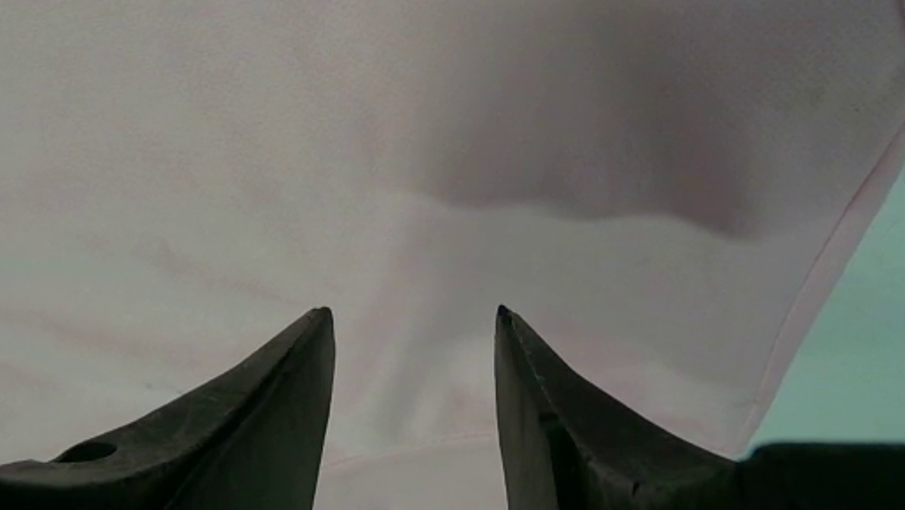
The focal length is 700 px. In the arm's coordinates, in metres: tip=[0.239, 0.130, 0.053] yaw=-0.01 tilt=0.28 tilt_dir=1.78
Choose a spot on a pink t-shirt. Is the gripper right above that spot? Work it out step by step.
Pink t-shirt: pixel (203, 82)
Where the gripper would land: (428, 217)
Error right in the picture ≈ -0.054 m
Error up in the picture ≈ 0.038 m
Picture right, in the arm's axes = (cos(yaw), sin(yaw)) = (cos(-0.01), sin(-0.01)) = (1.000, -0.010)
Picture up, in the arm's axes = (-sin(yaw), cos(yaw)) = (0.010, 1.000)
Move = error right * picture right + error up * picture up = -0.054 * (1.000, -0.010) + 0.038 * (0.010, 1.000) = (-0.054, 0.039) m
Target = tip + move = (0.239, 0.130) + (-0.054, 0.039) = (0.185, 0.169) m
Distance to move = sqrt((-0.054)^2 + 0.039^2) = 0.067 m
Lined up (within 0.02 m)? 0.067 >= 0.02, so no
